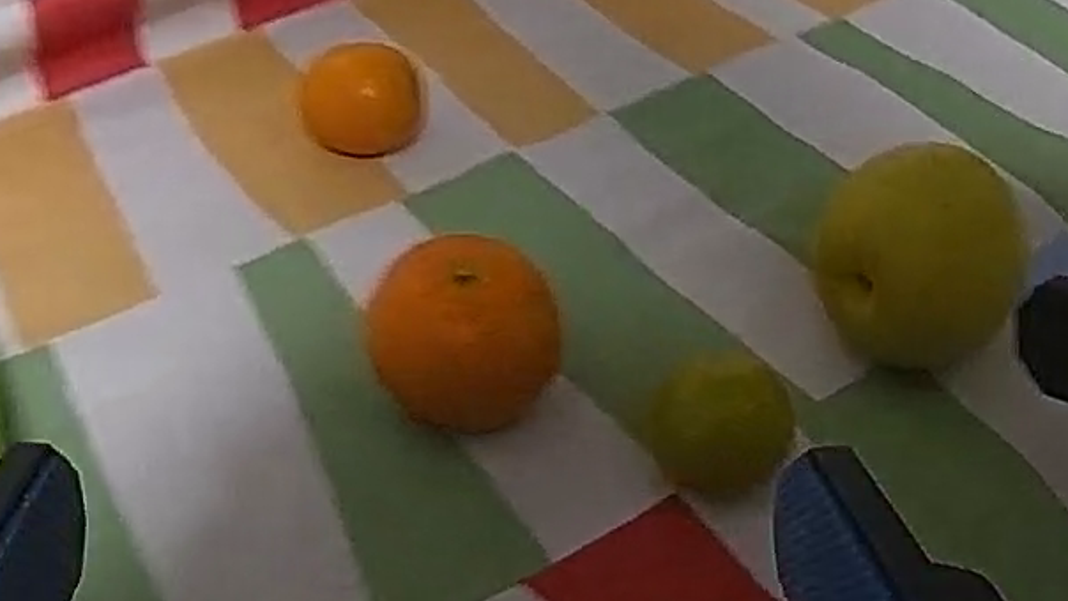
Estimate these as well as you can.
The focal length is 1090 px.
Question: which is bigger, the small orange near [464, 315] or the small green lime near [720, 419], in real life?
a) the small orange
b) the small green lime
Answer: a

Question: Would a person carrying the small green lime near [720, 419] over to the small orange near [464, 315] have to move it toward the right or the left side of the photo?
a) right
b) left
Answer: b

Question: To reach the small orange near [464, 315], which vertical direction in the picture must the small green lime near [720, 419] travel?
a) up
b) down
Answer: a

